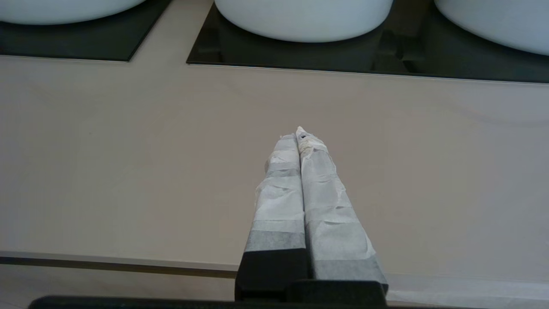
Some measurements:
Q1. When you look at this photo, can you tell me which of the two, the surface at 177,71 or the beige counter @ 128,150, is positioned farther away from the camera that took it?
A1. surface at 177,71

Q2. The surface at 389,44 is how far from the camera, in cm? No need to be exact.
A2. 41

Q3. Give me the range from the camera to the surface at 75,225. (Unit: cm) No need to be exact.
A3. 24

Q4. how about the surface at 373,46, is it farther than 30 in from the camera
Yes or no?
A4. No

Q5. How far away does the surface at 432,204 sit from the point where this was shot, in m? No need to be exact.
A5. 0.25

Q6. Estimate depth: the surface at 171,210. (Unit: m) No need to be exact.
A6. 0.25

